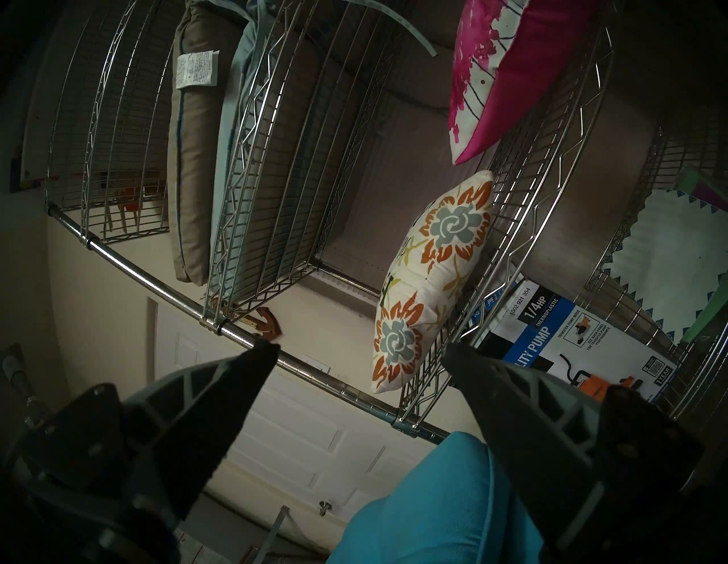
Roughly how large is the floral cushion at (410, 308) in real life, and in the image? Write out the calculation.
Real span ~ 31.7 cm
Endpoints: (370, 387), (481, 170)
Span in pixels = sqrt((481 - 370)**2 + (387 - 170)**2) = 244 px
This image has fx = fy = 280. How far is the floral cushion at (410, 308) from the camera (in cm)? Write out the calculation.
Distance from the camera = focal length * real span / span in pixels = 280 * 31.7 / 244 = 36.4 cm
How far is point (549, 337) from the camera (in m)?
0.356
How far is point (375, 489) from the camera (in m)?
1.210
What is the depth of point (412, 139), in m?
0.816
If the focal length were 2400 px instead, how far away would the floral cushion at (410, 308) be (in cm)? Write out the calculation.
Distance from the camera = focal length * real span / span in pixels = 2400 * 31.7 / 244 = 311.8 cm
